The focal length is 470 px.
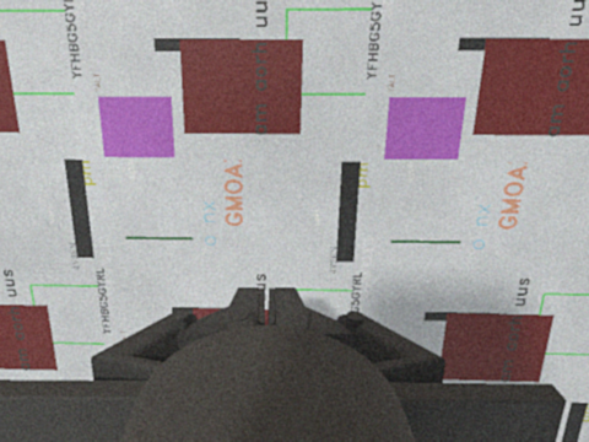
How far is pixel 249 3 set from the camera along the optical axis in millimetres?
149

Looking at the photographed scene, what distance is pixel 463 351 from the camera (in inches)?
7.58

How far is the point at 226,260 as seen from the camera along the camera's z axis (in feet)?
0.581

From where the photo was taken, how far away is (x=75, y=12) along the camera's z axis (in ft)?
0.485

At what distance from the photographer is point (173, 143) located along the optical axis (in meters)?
0.162

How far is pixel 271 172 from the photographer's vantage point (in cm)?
16.7

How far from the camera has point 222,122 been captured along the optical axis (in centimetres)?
16.1

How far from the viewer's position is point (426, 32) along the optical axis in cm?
15.4

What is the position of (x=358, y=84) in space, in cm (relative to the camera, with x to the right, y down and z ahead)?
(2.1, -4.6, 15.8)

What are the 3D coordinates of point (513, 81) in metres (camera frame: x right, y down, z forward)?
(0.072, -0.046, 0.160)

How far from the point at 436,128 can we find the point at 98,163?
0.119 meters

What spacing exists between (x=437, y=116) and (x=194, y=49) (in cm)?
8.4

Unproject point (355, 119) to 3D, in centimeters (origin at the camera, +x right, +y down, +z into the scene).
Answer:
(2.0, -3.4, 16.2)

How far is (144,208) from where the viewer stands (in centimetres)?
16.9
